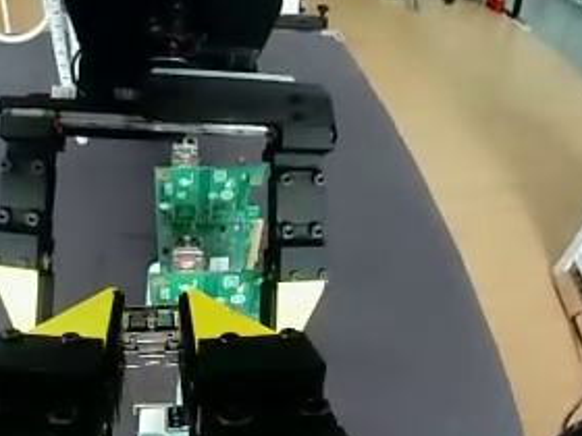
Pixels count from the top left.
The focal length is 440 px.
### Is it the spot at pixel <499, 225> or the spot at pixel <188, 13> that's farther from the camera?
the spot at pixel <499, 225>

### Is it the spot at pixel <483, 38> or the spot at pixel <499, 102> that's farther from the camera?
the spot at pixel <483, 38>

### Is it the spot at pixel <364, 63> or the spot at pixel <422, 341> that's farther from the camera?
the spot at pixel <364, 63>

### How far does the camera sit from the spot at pixel <113, 221>?
0.40 metres

### If you measured straight from the spot at pixel <188, 13> to the spot at pixel <113, 221> with a ruler, what would you get?
0.32 metres

### how far between the spot at pixel <364, 63> and the spot at pixel <499, 102>
0.84 metres

